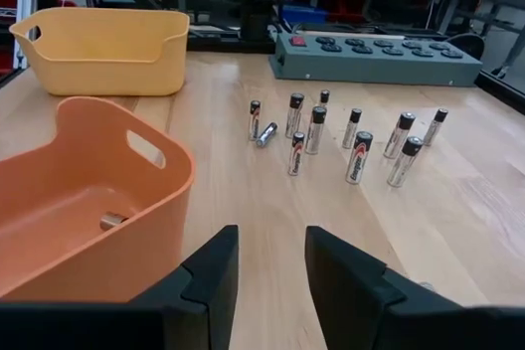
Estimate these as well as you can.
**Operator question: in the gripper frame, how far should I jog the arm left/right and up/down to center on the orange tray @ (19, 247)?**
0.166 meters to the left / 0.065 meters down

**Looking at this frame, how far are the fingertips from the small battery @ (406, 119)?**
0.269 meters

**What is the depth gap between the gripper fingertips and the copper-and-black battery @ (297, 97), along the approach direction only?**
0.252 meters

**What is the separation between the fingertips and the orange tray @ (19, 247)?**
0.203 meters

